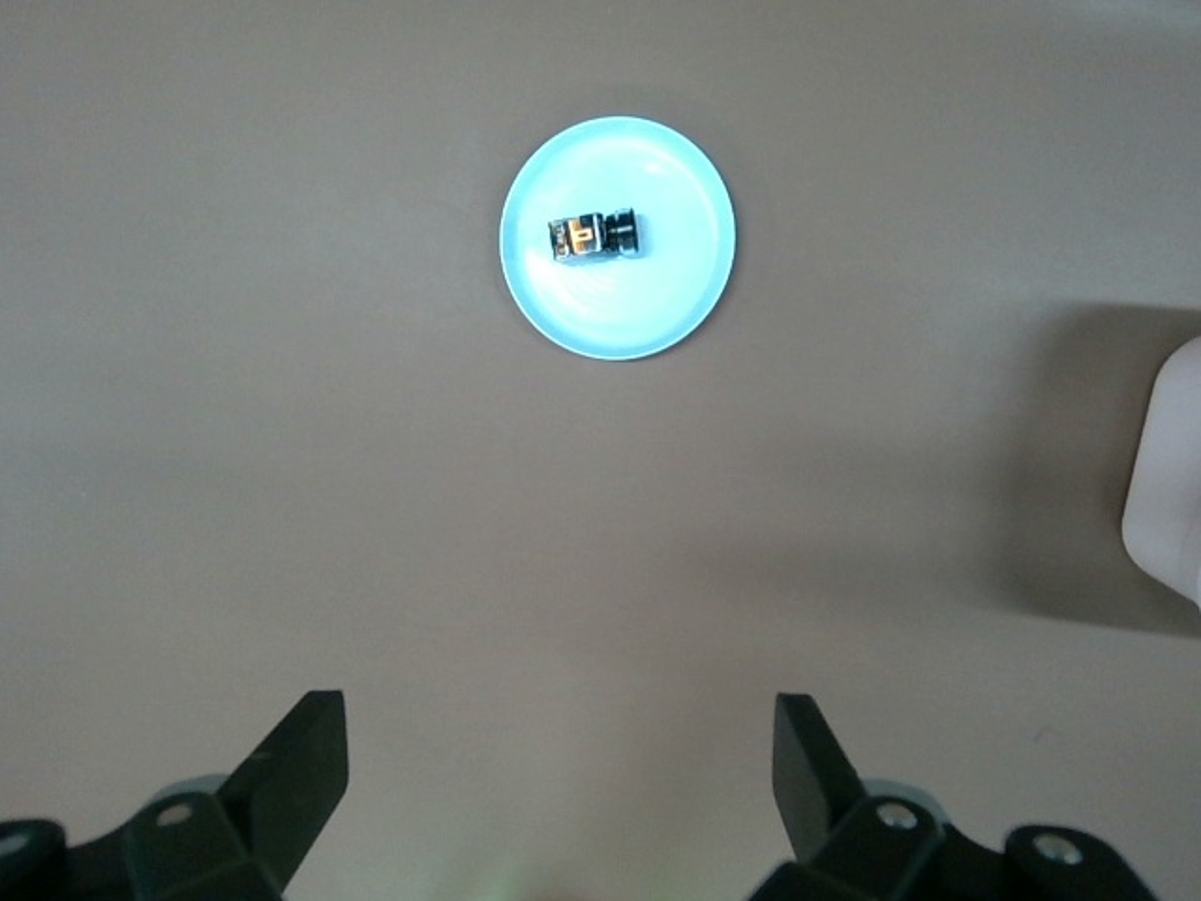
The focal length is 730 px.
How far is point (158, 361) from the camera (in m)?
0.642
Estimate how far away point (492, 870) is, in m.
0.688
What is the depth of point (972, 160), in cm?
55.3
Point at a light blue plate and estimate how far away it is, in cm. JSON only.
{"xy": [620, 308], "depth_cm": 59.1}
